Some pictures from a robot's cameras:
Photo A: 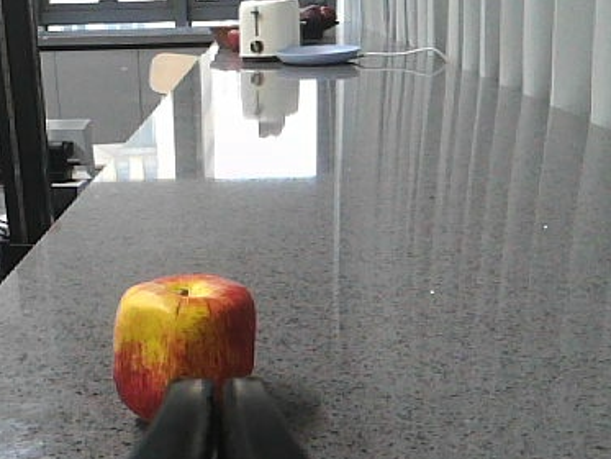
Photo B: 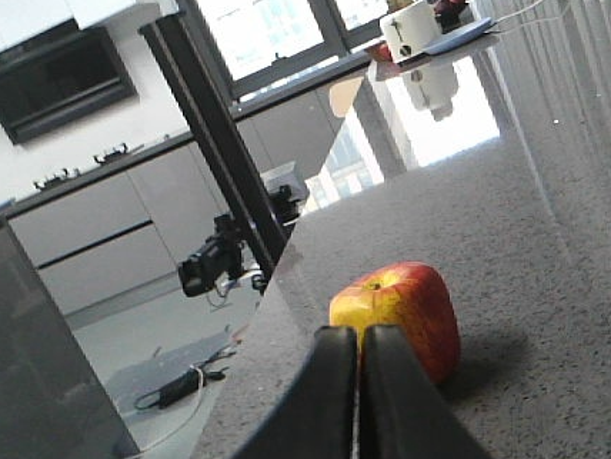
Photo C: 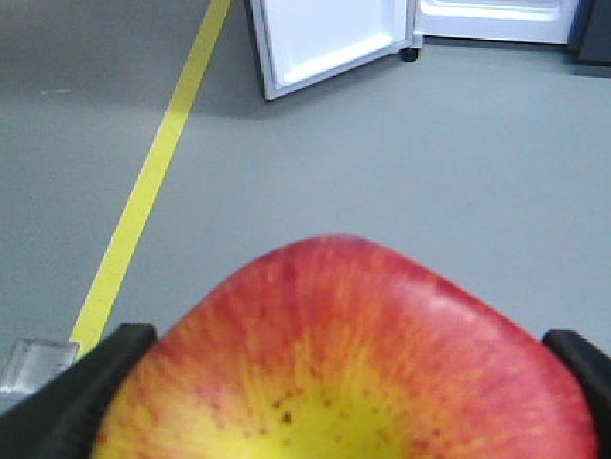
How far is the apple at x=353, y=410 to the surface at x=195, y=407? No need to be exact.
2 cm.
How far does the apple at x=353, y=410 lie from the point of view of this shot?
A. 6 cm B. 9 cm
B
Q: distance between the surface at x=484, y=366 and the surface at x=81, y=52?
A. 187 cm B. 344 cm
A
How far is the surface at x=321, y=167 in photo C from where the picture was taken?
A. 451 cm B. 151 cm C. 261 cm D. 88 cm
B
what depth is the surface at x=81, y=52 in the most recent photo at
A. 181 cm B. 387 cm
A
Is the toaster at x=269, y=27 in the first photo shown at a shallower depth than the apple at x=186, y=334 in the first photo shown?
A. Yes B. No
B
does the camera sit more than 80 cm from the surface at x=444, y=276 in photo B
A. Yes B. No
B
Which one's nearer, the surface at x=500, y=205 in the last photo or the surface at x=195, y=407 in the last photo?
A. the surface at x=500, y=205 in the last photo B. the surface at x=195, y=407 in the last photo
B
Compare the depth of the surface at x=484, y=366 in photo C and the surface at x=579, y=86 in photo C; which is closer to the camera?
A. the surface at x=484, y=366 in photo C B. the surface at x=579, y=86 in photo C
A
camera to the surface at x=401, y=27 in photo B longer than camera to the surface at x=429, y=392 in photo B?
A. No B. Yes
B
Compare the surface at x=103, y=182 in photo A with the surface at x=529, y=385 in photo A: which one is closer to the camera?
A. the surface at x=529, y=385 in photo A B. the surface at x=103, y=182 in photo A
A
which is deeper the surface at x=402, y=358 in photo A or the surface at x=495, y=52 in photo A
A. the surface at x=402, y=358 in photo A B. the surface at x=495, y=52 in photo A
B
